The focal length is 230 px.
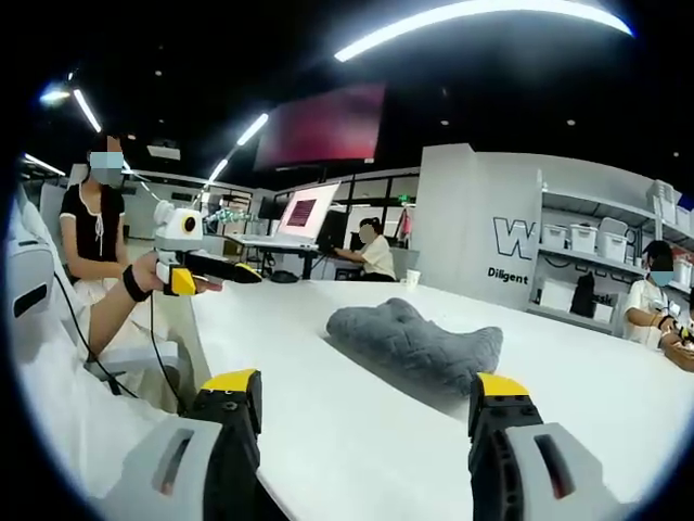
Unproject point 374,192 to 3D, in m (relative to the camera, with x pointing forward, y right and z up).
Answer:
(4.421, 0.308, 1.588)

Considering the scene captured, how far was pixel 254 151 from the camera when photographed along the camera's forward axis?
12.635 ft

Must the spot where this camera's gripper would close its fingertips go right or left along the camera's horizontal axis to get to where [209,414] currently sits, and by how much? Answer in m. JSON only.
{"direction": "left", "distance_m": 0.068}

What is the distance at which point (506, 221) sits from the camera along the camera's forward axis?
232.5cm

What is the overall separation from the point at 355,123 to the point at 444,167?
2513 millimetres

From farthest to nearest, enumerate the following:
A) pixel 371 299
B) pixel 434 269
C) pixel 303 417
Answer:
pixel 434 269, pixel 371 299, pixel 303 417

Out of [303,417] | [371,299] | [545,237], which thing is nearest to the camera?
[303,417]

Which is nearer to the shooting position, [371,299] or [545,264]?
[371,299]

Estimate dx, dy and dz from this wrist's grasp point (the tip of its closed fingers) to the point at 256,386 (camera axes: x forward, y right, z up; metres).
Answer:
(-0.032, -0.062, -0.002)

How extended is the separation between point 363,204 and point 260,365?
4.607 m

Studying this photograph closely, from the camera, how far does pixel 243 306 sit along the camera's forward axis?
409mm

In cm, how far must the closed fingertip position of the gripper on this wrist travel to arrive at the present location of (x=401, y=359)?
13.2

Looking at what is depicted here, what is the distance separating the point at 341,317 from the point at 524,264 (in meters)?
2.699

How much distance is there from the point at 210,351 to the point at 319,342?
0.160 m

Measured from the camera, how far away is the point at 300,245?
710 mm

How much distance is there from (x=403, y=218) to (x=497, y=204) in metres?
1.244

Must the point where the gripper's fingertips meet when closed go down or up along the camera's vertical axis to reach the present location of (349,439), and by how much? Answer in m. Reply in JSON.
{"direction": "down", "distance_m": 0.078}

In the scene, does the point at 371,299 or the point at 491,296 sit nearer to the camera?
the point at 371,299

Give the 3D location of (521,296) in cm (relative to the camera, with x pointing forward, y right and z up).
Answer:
(220.3, 190.1, -29.6)

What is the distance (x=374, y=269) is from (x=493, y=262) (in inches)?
58.34

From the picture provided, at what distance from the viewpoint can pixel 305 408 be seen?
6.92 inches

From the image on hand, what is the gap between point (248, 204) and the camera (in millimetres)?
5286

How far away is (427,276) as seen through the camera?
2.856m

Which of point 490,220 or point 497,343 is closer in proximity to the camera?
point 497,343

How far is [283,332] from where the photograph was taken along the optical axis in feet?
1.102

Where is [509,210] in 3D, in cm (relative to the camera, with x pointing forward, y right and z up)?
(230.3, 183.2, 75.4)

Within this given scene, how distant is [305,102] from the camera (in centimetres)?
76.1
